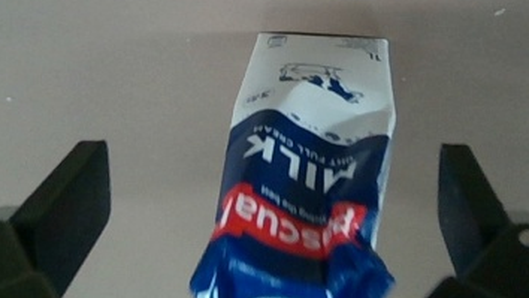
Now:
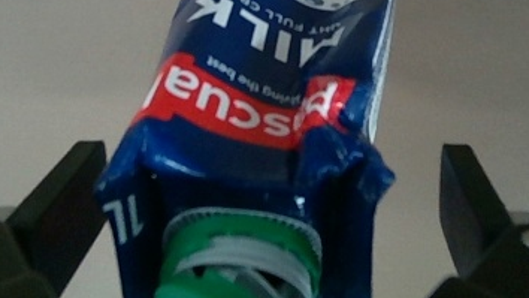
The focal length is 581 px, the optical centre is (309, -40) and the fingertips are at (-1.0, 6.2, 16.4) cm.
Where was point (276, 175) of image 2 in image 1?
[314, 278]
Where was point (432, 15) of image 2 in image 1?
[425, 137]
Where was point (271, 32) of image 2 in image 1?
[302, 164]
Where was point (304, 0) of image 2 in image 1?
[325, 137]
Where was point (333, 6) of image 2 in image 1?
[347, 142]
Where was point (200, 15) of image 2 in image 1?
[253, 152]
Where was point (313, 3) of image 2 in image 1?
[331, 139]
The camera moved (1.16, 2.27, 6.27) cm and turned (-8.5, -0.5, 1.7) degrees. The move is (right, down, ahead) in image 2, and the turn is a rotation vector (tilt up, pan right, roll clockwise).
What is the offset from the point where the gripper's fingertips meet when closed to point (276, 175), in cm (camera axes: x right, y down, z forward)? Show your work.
Same point in image 1: (314, 278)
Lens distortion: small
Without the rotation = (314, 278) rotated by (8.5, 0.5, -1.7) degrees = (326, 173)
Parallax in x = 326 - 276 = 50 px
Pixels from centre = 326 - 309 = 17 px
Depth = (focal length * move right - pixels from centre * move ahead) / parallax = (581 * 1.16 - 17 * 6.27) / 50 = (673.96 - 106.59) / 50 = 567.37 / 50 = 11.3 cm
Right of the camera = (x - centre x) * depth / focal length = (276 - 309) * 11.3 / 581 = -0.6 cm
Down from the camera = (y - centre y) * depth / focal length = (175 - (-40)) * 11.3 / 581 = 4.2 cm
From the fingertips = (right, down, depth) - fingertips = (-0.6, 4.2, 11.3) - (-1.0, 6.2, 16.4) = (0.4, -2.0, -5.1) cm
Between the fingers? no
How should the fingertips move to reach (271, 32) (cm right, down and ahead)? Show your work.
Same point in image 1: (302, 164)
Lens distortion: small
Without the rotation = (302, 164) rotated by (8.5, 0.5, -1.7) degrees = (312, 71)
Parallax in x = 312 - 271 = 41 px
Pixels from centre = 312 - 309 = 3 px
Depth = (focal length * move right - pixels from centre * move ahead) / parallax = (581 * 1.16 - 3 * 6.27) / 41 = (673.96 - 18.81) / 41 = 655.15 / 41 = 16.0 cm
Right of the camera = (x - centre x) * depth / focal length = (271 - 309) * 16.0 / 581 = -1.0 cm
Down from the camera = (y - centre y) * depth / focal length = (32 - (-40)) * 16.0 / 581 = 2.0 cm
From the fingertips = (right, down, depth) - fingertips = (-1.0, 2.0, 16.0) - (-1.0, 6.2, 16.4) = (0.0, -4.2, -0.4) cm
Between the fingers? no
